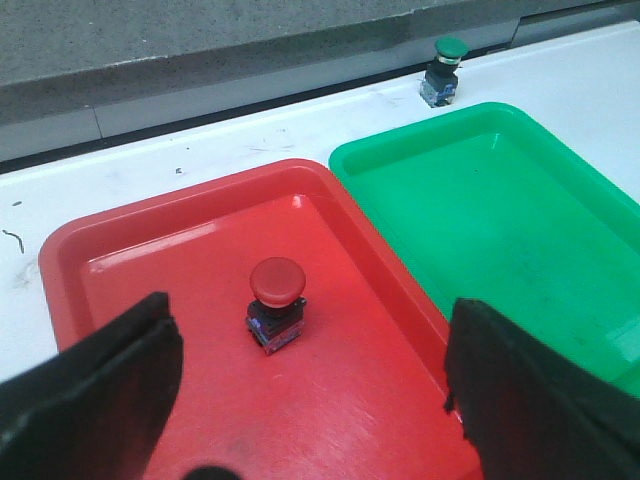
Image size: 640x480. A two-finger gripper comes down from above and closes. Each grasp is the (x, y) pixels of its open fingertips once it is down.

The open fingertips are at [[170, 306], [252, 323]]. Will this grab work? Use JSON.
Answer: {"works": false, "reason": "finger_hits_object"}

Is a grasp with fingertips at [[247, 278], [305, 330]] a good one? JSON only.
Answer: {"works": true}

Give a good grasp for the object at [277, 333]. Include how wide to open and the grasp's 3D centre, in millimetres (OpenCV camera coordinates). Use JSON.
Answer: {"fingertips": [[235, 301], [317, 304]], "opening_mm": 59, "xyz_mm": [-32, 62, 355]}

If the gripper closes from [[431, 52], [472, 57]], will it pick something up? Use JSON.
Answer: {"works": false, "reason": "slips"}

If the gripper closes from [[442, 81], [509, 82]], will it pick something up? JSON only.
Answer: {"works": false, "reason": "slips"}

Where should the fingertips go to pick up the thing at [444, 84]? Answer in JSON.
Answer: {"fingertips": [[420, 63], [468, 75]]}

